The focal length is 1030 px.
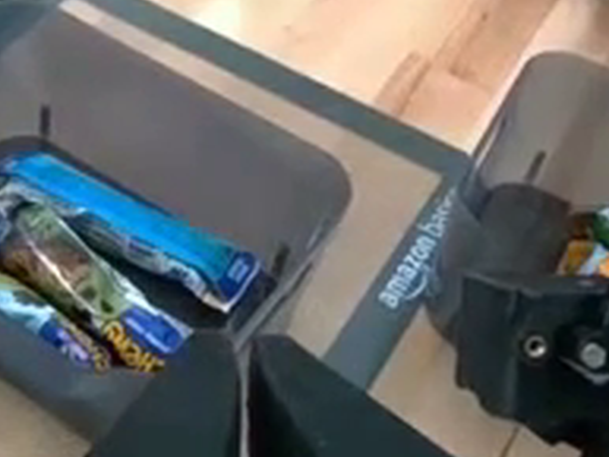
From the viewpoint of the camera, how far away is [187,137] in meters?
0.46

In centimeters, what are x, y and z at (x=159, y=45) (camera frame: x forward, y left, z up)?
(59.0, 8.6, 10.7)

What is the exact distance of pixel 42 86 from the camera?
19.83 inches

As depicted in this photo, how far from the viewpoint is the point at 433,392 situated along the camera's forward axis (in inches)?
18.49

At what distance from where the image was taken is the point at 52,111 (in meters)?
0.51

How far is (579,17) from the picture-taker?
0.68 m

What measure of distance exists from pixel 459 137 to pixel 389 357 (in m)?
0.16

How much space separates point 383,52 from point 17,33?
9.16 inches

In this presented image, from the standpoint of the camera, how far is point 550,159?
55.7 cm

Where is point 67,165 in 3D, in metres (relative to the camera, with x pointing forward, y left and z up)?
(0.484, 0.115, 0.031)

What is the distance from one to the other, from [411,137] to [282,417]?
499 millimetres

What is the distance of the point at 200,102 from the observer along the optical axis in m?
0.45

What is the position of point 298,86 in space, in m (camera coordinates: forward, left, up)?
(0.589, 0.006, 0.081)

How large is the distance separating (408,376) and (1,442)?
0.18 metres

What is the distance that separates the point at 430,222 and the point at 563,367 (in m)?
0.30

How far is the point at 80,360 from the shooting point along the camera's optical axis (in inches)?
15.70

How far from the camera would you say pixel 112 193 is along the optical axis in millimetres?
476
